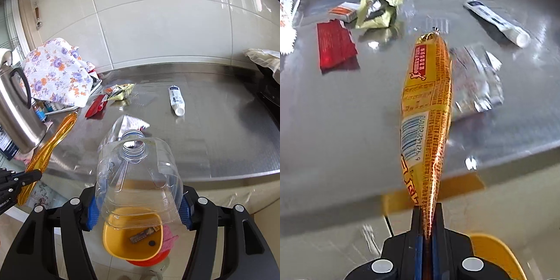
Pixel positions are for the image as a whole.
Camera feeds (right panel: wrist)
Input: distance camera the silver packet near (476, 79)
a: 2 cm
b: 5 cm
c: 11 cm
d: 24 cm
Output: d
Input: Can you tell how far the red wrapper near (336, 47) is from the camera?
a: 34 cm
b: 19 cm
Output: a
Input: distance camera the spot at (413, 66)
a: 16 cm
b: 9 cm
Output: a
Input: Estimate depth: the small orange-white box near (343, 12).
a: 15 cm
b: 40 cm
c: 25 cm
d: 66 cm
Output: b
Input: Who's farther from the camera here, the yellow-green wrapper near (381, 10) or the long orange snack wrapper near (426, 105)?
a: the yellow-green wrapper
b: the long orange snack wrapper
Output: a
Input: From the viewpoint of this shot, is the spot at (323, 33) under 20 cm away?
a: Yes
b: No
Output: b
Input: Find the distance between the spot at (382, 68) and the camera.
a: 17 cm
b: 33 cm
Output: b
